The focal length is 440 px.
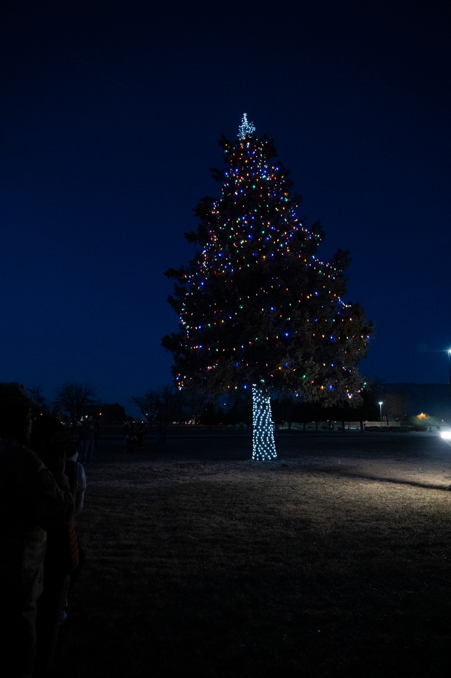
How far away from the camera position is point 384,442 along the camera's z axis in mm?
30141

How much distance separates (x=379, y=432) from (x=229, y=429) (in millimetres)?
22952

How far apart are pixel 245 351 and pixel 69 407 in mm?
54630

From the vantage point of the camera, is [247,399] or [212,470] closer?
[212,470]

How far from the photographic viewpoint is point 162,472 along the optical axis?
46.2ft

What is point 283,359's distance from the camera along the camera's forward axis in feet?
51.0

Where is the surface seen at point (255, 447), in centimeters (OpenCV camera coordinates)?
(121, 440, 1794)

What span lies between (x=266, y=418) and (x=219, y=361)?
334 cm

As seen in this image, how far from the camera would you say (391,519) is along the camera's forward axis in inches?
301

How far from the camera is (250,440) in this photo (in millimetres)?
32531

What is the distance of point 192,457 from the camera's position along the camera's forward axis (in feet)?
63.2

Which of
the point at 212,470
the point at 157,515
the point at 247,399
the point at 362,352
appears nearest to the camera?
the point at 157,515

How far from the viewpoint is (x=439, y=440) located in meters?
34.4

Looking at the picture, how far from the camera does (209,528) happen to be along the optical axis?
23.5 feet

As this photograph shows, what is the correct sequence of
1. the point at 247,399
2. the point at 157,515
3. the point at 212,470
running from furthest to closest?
1. the point at 247,399
2. the point at 212,470
3. the point at 157,515

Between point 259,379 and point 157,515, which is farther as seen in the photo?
point 259,379

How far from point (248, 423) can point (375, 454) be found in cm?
4393

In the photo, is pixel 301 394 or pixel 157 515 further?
pixel 301 394

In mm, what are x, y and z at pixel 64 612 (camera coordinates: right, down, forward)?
(-1396, 2373, 3848)

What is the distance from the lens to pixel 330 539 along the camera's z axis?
6383 mm

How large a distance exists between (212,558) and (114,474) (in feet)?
28.4

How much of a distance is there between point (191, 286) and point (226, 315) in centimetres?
216

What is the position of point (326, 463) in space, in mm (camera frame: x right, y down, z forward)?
(3885, 4759, 17000)
